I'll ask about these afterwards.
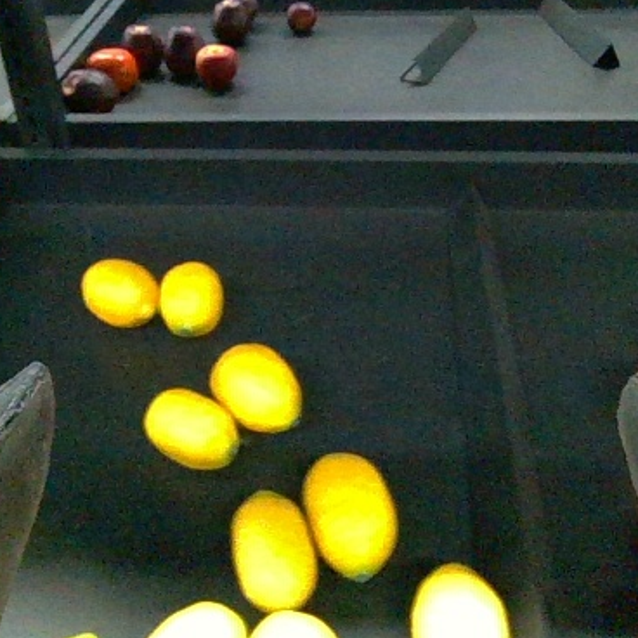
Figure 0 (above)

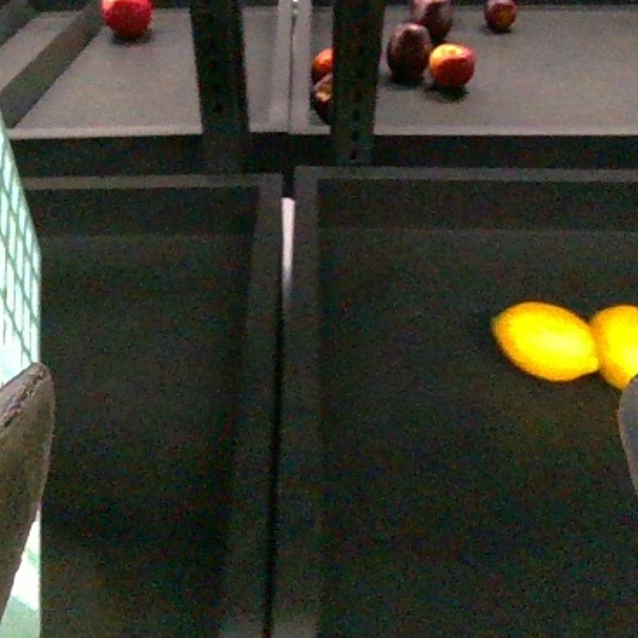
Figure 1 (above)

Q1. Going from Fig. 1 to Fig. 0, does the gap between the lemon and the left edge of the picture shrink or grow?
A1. shrink

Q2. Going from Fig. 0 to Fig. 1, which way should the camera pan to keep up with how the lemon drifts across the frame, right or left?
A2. right

